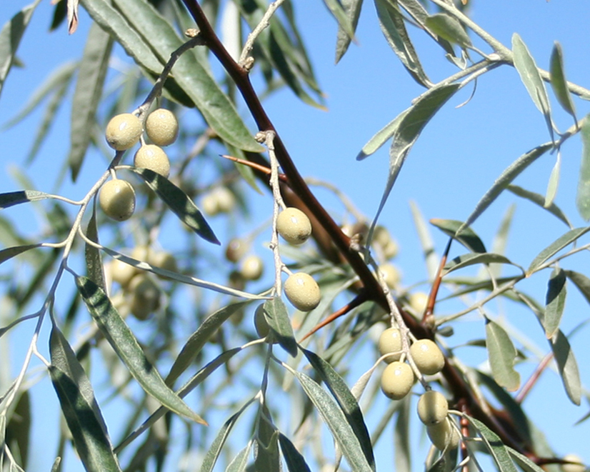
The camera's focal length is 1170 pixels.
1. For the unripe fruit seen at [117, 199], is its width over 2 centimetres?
no
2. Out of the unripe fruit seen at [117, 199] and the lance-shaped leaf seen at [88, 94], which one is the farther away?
the lance-shaped leaf
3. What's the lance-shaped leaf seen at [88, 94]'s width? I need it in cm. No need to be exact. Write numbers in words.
one centimetre
